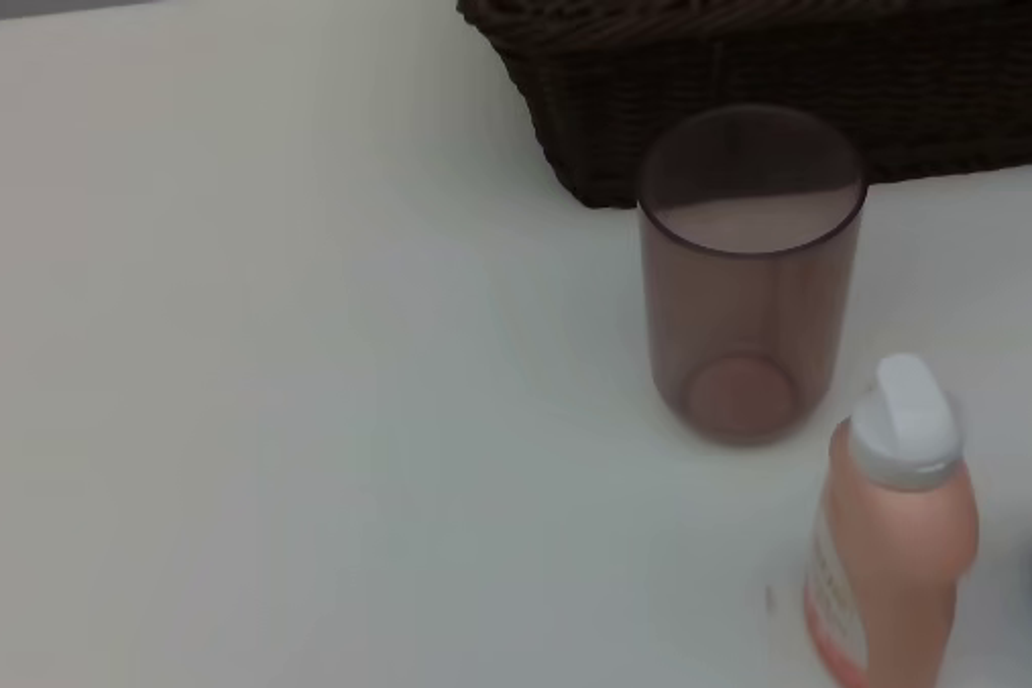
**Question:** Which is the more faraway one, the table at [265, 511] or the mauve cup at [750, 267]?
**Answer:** That's the table.

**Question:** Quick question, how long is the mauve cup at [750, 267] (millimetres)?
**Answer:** Maybe 116 mm.

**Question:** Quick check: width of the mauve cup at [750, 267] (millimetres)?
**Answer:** 67 mm wide.

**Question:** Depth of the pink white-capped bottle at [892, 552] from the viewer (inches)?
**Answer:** 12.5 in, roughly.

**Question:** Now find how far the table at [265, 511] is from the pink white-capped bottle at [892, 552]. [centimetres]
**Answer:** My estimate is 22.8 cm.

